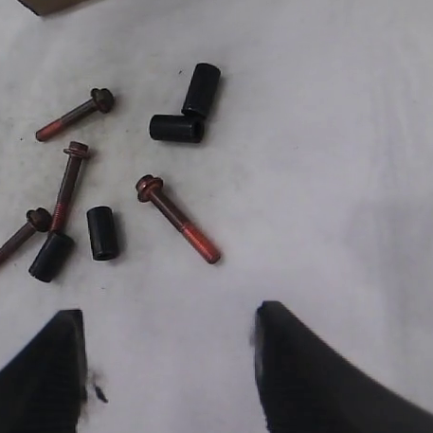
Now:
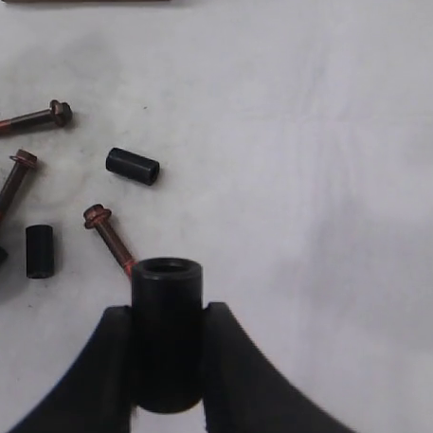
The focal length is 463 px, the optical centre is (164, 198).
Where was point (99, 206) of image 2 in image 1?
[149, 176]
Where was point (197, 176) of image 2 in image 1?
[244, 125]
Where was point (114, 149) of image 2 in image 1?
[154, 116]
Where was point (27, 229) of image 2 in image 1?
[88, 213]
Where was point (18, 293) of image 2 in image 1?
[89, 277]
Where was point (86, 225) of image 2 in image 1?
[140, 198]
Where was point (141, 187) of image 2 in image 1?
[189, 148]
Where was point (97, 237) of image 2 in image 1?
[153, 208]
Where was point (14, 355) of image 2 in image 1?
[94, 337]
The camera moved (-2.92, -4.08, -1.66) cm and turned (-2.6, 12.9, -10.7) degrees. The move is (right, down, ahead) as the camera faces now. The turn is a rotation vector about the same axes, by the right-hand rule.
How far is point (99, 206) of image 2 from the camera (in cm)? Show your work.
Match in image 1: (149, 176)
Lens distortion: small
With the camera's turn undone = (149, 176) rotated by (2.6, -12.9, 10.7) degrees = (49, 141)
Parallax in y = 141 - 206 = -65 px
Pixels from centre = 141 - 198 = -57 px
Depth = (focal length · move down - pixels from centre · move ahead) / parallax = (463 · (-4.08) - (-57) · (-1.66)) / (-65) = (-1889.04 - 94.62) / (-65) = -1983.66 / (-65) = 30.5 cm
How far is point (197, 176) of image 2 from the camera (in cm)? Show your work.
Match in image 1: (244, 125)
Lens distortion: small
With the camera's turn undone = (244, 125) rotated by (2.6, -12.9, 10.7) degrees = (154, 111)
Parallax in y = 111 - 176 = -65 px
Pixels from centre = 111 - 198 = -87 px
Depth = (focal length · move down - pixels from centre · move ahead) / parallax = (463 · (-4.08) - (-87) · (-1.66)) / (-65) = (-1889.04 - 144.42) / (-65) = -2033.46 / (-65) = 31.3 cm
